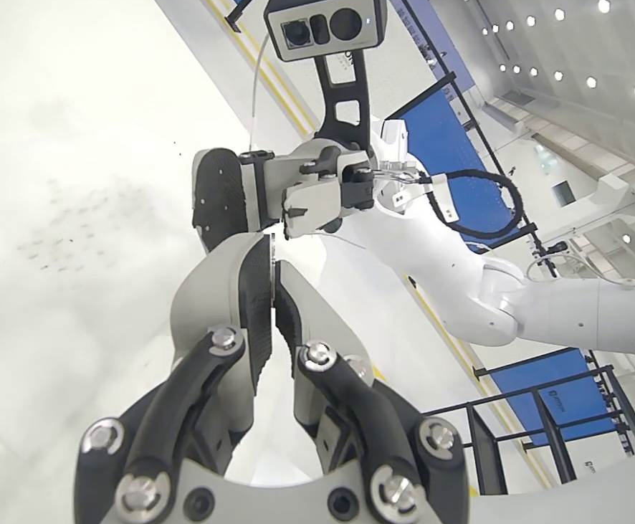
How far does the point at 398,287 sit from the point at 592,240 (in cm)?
429.6

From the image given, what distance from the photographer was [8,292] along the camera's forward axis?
211 mm

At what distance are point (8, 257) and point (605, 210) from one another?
6.763 meters

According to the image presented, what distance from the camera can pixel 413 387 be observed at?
2.779 m

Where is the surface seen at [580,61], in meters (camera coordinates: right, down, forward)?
(4.296, -3.265, 5.760)

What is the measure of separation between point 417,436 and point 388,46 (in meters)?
3.045

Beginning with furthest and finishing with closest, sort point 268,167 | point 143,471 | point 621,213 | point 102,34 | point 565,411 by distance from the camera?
point 621,213 → point 565,411 → point 102,34 → point 268,167 → point 143,471

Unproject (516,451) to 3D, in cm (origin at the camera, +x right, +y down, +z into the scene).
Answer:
(239.6, 227.8, 422.2)

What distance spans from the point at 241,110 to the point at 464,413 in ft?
10.190

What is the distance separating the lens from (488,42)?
6268mm

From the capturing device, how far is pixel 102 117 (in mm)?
346

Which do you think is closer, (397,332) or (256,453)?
(256,453)

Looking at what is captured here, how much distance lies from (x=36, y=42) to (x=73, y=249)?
0.772ft

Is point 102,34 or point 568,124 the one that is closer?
point 102,34

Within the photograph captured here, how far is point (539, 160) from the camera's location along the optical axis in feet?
19.495

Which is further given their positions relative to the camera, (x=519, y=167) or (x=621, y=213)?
(x=519, y=167)

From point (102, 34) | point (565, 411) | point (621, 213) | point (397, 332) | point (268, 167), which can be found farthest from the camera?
point (621, 213)

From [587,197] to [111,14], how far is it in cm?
668.5

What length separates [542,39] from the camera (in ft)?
19.662

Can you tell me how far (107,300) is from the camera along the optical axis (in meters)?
0.272

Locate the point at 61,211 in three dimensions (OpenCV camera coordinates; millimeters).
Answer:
(-217, -44, 266)

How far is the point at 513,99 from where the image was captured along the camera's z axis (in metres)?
6.641

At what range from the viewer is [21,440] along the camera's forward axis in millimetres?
187
